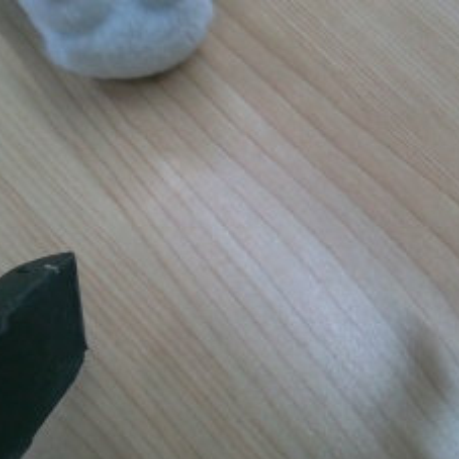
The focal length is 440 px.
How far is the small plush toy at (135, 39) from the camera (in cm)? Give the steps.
Physical span ≈ 4.5 cm
Opposite edges: (45, 39), (201, 39)
Span in pixels = 201 - 45 = 156 px
Distance from the camera = focal length * physical span / span in pixels = 440 * 4.5 / 156 = 12.7 cm
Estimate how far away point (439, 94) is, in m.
0.150
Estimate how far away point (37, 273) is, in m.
0.077
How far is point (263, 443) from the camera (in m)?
0.107
